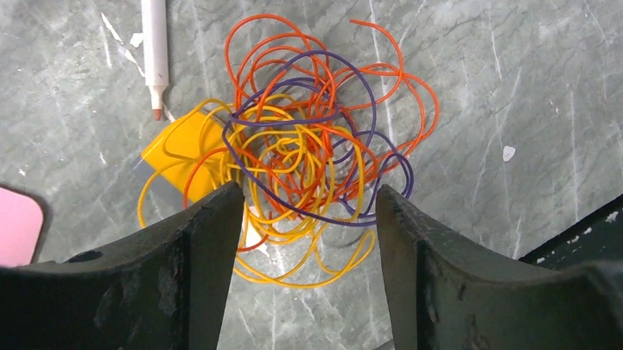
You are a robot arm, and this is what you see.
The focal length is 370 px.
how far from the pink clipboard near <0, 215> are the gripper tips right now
Approximately 202 millimetres

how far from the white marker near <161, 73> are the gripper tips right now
Approximately 122 millimetres

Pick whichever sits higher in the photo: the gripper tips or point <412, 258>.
The gripper tips

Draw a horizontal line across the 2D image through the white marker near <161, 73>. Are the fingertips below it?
Yes

